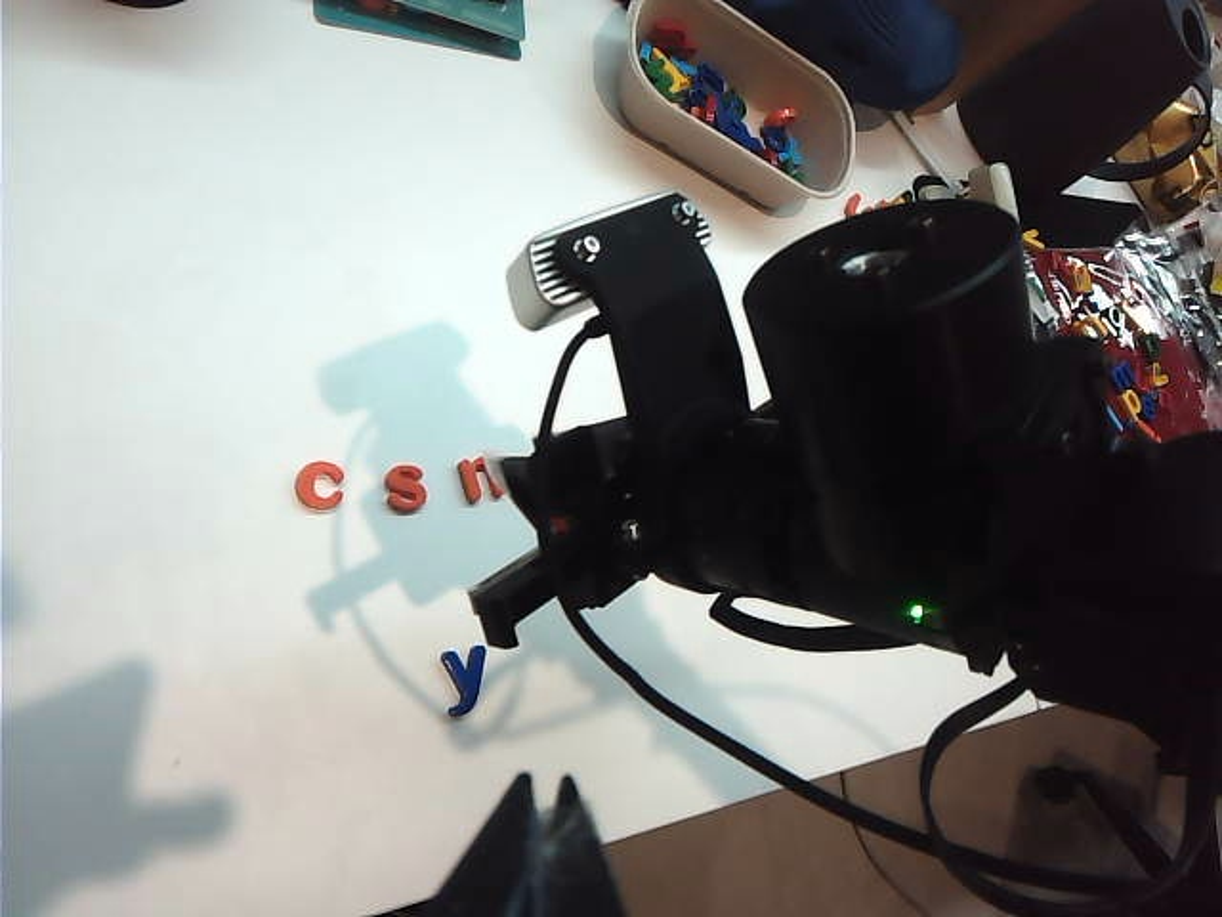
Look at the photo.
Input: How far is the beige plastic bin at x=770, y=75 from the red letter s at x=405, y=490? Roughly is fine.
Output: Roughly 17 in in a straight line.
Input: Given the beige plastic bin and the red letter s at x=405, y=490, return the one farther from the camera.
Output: The beige plastic bin lies farther out.
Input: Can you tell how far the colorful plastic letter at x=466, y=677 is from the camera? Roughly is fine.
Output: The depth is 17 in.
